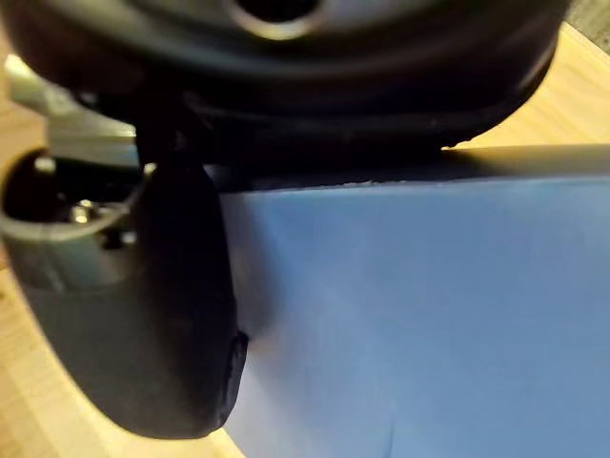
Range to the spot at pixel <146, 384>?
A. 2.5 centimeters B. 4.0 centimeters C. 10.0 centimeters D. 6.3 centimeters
D
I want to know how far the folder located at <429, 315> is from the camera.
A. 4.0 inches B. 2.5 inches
B
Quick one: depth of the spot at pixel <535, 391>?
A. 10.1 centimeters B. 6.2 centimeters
B
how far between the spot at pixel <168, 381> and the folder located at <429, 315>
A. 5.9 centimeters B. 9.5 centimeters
A
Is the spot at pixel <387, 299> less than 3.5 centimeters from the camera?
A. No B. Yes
A
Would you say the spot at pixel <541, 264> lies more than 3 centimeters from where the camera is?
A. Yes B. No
A
